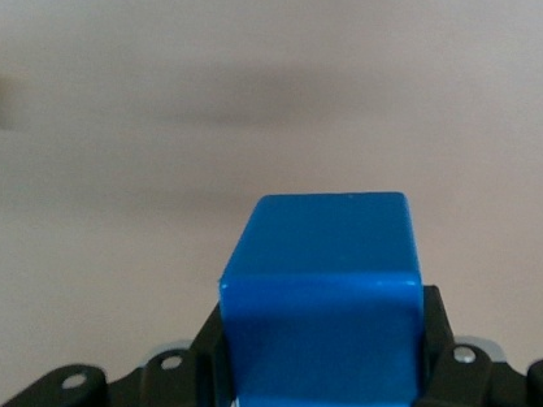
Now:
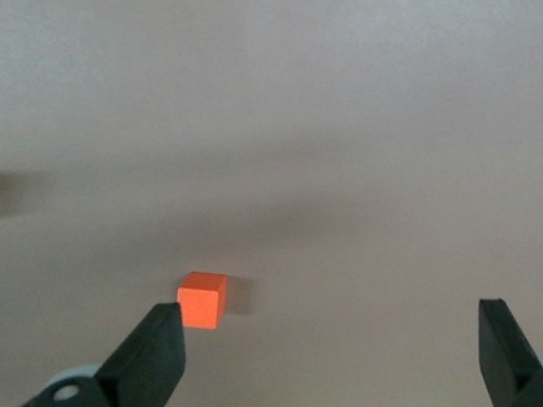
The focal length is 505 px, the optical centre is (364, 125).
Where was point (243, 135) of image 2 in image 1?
[363, 78]
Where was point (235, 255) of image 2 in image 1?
hidden
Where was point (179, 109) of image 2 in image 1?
[271, 22]
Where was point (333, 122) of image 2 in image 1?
[507, 82]
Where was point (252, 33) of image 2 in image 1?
out of view
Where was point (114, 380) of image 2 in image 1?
on the gripper
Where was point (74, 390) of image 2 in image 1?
on the gripper
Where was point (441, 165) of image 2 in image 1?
out of view
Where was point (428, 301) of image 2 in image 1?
out of view
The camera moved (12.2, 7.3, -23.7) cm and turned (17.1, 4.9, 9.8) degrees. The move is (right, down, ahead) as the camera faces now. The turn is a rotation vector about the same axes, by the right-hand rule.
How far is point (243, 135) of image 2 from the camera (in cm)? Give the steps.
In image 1: (363, 78)
Lens distortion: small
Corrected for the turn = (363, 78) rotated by (-17.1, -4.9, -9.8) degrees = (324, 234)
Disparity in y = 234 - 135 = 99 px
Pixels from centre = 234 - 125 = 109 px
Depth = (focal length * move down - pixels from centre * move ahead) / disparity = (505 * 7.3 - 109 * (-23.7)) / 99 = (3686.5 - (-2583.3)) / 99 = 6269.8 / 99 = 63.3 cm
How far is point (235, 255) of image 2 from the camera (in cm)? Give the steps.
In image 1: hidden, so can't triangulate
Depth by eye ≈ 65.8 cm
